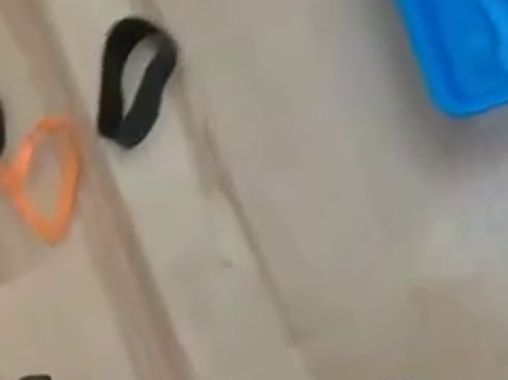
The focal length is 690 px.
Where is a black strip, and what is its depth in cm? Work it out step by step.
Location: (122, 124)
Edges: (110, 140), (152, 23)
Size in the image = √((152 - 110)² + (140 - 23)²) = 124 px
Physical size ≈ 5.1 cm
Distance = focal length × physical size / size in the image = 690 × 5.1 / 124 = 28.4 cm
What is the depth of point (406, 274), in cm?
26.6
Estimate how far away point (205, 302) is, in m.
0.295
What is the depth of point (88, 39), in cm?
31.5
